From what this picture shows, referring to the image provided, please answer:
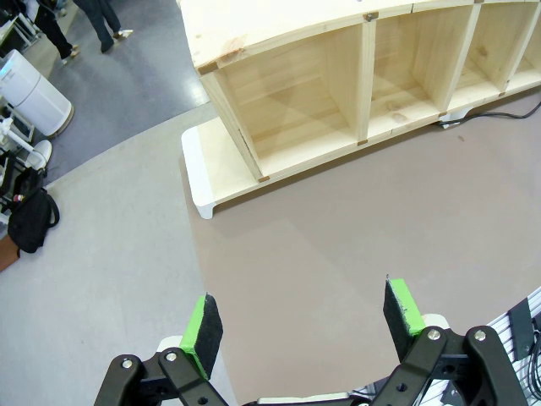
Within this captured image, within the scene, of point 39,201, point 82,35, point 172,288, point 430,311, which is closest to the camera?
point 430,311

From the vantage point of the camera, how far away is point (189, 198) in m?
0.634

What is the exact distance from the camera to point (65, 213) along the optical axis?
1768 mm

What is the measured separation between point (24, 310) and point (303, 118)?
2247 mm

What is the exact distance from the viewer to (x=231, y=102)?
0.393 metres

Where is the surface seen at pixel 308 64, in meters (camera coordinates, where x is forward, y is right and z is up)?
(0.558, 0.074, 0.282)

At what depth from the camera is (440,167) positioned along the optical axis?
547 mm

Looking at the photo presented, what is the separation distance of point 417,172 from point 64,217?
2077 millimetres

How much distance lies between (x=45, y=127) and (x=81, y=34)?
1796 mm

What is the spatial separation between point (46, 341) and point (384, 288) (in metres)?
2.017

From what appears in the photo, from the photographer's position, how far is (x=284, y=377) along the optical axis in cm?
47.1

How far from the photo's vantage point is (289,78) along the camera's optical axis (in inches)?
22.70

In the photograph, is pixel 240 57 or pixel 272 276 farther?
pixel 272 276

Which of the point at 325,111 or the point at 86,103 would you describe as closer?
the point at 325,111

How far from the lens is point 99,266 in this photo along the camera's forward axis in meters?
1.557

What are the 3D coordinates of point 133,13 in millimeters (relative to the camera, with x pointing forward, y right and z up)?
(2730, -1555, 2202)

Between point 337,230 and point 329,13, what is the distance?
1.212 ft

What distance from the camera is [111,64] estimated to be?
2375 mm

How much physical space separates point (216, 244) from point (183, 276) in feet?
3.106

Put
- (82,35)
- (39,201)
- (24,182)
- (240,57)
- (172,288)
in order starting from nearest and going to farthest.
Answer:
(240,57)
(172,288)
(39,201)
(24,182)
(82,35)

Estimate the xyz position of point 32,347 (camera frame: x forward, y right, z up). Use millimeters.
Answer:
(1455, -1605, -941)

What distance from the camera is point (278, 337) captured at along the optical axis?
50.0 centimetres

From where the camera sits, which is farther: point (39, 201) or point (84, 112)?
point (84, 112)
